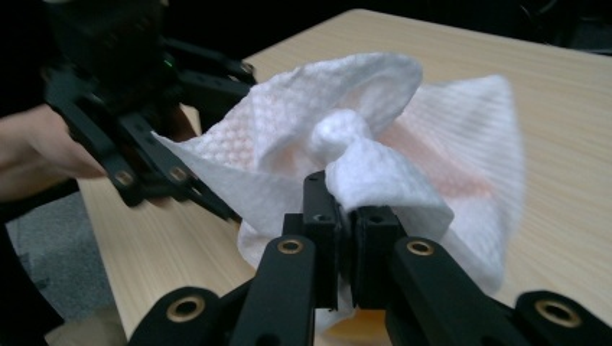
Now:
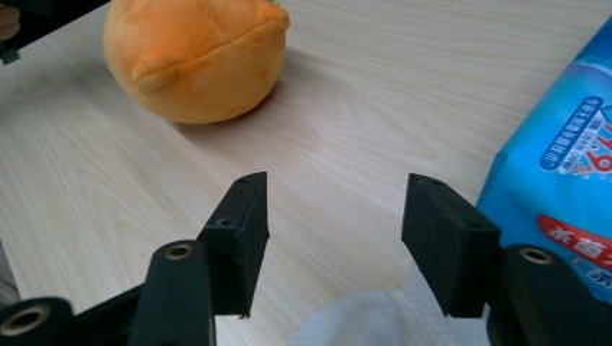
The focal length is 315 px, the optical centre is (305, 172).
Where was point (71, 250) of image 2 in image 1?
out of view
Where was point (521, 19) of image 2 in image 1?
out of view
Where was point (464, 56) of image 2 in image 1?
out of view
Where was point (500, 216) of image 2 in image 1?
out of view
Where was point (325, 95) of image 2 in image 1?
hidden
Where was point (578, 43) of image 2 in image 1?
out of view
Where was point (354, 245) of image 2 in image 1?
out of view
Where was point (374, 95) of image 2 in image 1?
[531, 253]
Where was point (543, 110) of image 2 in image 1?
out of view
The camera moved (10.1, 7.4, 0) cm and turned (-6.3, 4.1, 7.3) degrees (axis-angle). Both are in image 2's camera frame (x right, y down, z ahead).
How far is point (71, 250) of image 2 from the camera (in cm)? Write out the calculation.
In image 1: out of view, so can't triangulate
Estimated depth ≈ 21.3 cm
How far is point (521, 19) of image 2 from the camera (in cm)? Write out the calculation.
In image 1: out of view, so can't triangulate
Estimated depth ≈ 26.9 cm
